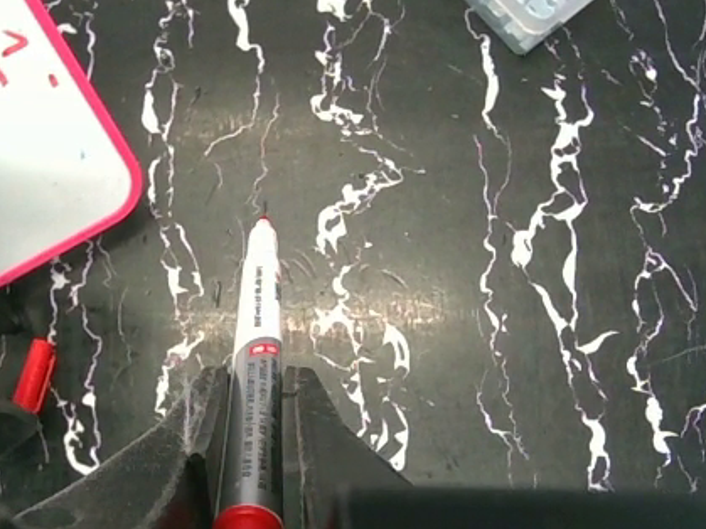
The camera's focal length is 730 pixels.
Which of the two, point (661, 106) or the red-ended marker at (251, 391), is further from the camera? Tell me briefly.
The more distant is point (661, 106).
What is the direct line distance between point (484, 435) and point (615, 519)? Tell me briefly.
Roughly 36.9 centimetres.
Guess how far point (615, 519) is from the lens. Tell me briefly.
Estimated at 3.5 centimetres.
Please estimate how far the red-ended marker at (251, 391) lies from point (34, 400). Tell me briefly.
Around 28.8 centimetres.
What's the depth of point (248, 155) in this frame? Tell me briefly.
I'd say 41.8 centimetres.
